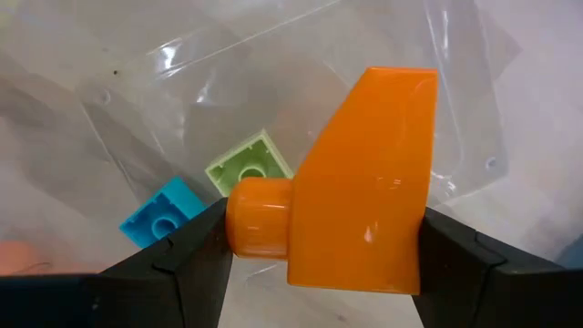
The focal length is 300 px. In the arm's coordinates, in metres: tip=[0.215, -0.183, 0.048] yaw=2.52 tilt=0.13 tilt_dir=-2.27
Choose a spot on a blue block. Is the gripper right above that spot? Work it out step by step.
Blue block: pixel (175, 205)
Spot straight below the gripper: (318, 212)
Error right in the picture ≈ -0.067 m
Error up in the picture ≈ -0.011 m (measured in the arm's xy plane; from this camera angle, the point appears above the landing spot)
Picture right, in the arm's axes = (cos(yaw), sin(yaw)) = (cos(2.52), sin(2.52)) = (-0.813, 0.582)
Picture up, in the arm's axes = (-sin(yaw), cos(yaw)) = (-0.582, -0.813)
Move = error right * picture right + error up * picture up = -0.067 * (-0.813, 0.582) + (-0.011) * (-0.582, -0.813) = (0.061, -0.030) m
New position = tip + move = (0.215, -0.183) + (0.061, -0.030) = (0.276, -0.213) m
Length of the move = sqrt(0.061^2 + (-0.030)^2) = 0.068 m
Lined up (within 0.02 m)? 0.068 >= 0.02, so no
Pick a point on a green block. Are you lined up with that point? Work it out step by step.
Green block: pixel (253, 159)
Spot straight below the gripper: (318, 212)
Error right in the picture ≈ -0.027 m
Error up in the picture ≈ 0.012 m
Picture right, in the arm's axes = (cos(yaw), sin(yaw)) = (cos(2.52), sin(2.52)) = (-0.813, 0.582)
Picture up, in the arm's axes = (-sin(yaw), cos(yaw)) = (-0.582, -0.813)
Move = error right * picture right + error up * picture up = -0.027 * (-0.813, 0.582) + 0.012 * (-0.582, -0.813) = (0.015, -0.025) m
New position = tip + move = (0.215, -0.183) + (0.015, -0.025) = (0.230, -0.208) m
Length of the move = sqrt(0.015^2 + (-0.025)^2) = 0.029 m
Lined up (within 0.02 m)? 0.029 >= 0.02, so no
